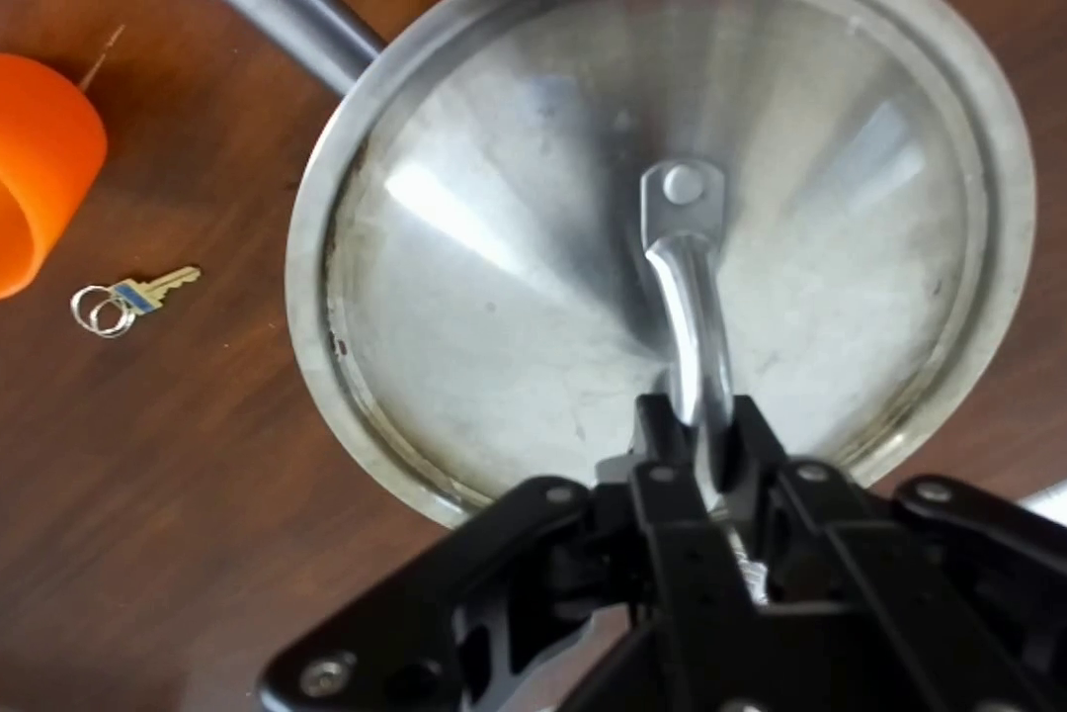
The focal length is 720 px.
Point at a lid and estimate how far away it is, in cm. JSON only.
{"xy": [480, 329], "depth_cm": 18.0}
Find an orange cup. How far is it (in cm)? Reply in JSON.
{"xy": [15, 122], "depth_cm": 25.9}
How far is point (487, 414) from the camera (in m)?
0.192
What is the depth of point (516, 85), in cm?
15.3
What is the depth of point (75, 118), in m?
0.291
